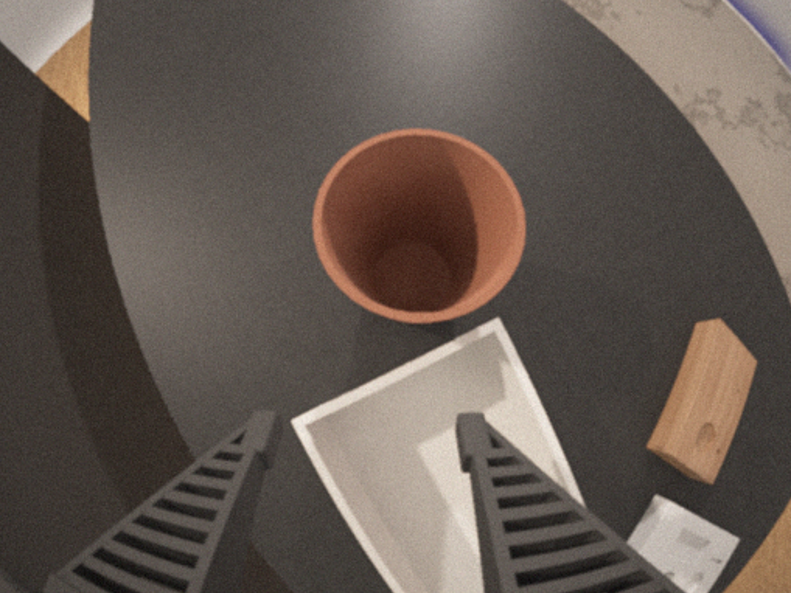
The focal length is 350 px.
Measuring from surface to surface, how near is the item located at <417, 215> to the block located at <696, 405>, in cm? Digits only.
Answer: 18.4
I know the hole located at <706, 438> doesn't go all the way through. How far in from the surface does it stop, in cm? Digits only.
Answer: 0.6
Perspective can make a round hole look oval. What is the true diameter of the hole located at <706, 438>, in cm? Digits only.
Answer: 2.5
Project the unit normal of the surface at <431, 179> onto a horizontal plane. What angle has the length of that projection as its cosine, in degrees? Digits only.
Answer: 7
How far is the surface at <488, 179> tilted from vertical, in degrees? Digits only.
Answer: 7
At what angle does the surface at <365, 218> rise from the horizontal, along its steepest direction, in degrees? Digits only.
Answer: 83
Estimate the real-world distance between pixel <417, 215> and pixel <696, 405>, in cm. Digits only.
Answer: 23.6
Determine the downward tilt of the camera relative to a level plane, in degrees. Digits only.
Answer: 79
